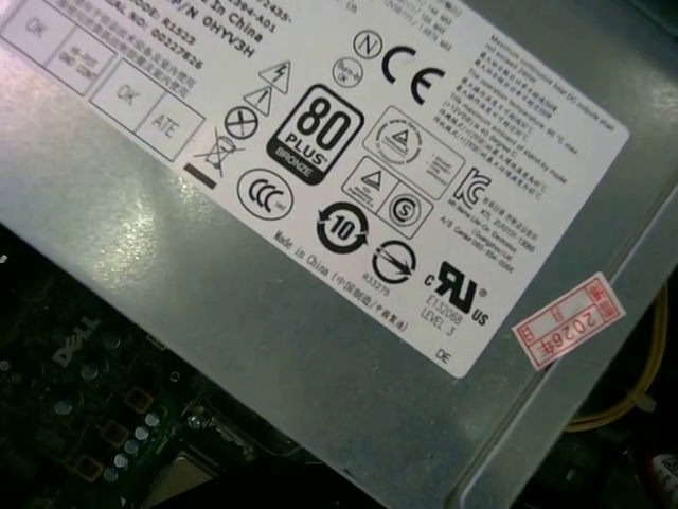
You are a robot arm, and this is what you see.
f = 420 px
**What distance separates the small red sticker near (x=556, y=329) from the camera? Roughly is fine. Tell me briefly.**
Close to 6 centimeters.

